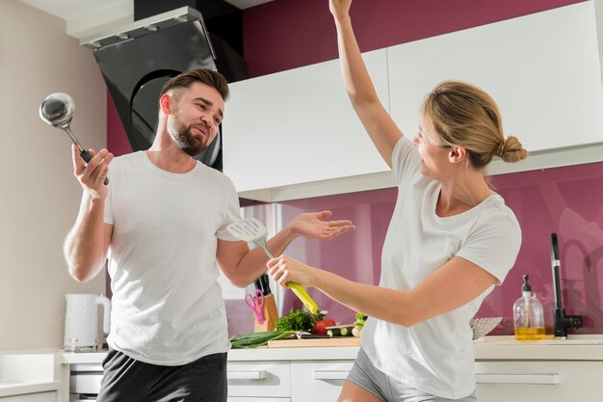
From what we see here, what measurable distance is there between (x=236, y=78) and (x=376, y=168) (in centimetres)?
99

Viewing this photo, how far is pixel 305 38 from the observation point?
11.8 ft

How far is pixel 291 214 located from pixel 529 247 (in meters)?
1.12

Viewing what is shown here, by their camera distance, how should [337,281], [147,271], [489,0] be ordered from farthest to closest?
[489,0] → [147,271] → [337,281]

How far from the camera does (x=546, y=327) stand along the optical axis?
2.84 meters

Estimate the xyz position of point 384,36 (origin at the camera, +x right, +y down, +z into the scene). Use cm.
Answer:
(38, -76, 336)

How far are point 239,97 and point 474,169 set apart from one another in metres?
1.77

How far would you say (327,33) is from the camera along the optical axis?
3525 millimetres

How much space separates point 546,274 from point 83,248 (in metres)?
1.82

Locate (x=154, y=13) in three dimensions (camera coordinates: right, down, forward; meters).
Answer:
(-0.72, -0.92, 3.60)

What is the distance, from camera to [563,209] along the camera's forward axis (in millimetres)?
2838

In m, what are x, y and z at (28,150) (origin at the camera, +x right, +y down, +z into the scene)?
(-1.40, -0.26, 3.75)

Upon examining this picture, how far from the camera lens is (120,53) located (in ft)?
11.2

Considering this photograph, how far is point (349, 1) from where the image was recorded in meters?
1.85

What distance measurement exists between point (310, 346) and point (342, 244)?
76 centimetres

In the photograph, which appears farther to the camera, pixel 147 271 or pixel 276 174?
pixel 276 174

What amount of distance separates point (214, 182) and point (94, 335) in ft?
6.38

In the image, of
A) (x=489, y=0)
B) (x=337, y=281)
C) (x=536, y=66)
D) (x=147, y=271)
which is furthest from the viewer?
(x=489, y=0)

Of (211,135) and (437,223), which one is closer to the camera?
(437,223)

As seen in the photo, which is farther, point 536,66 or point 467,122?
point 536,66

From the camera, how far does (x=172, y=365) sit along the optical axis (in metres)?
1.88

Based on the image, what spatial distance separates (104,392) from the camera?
191cm

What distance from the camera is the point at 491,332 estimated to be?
115 inches
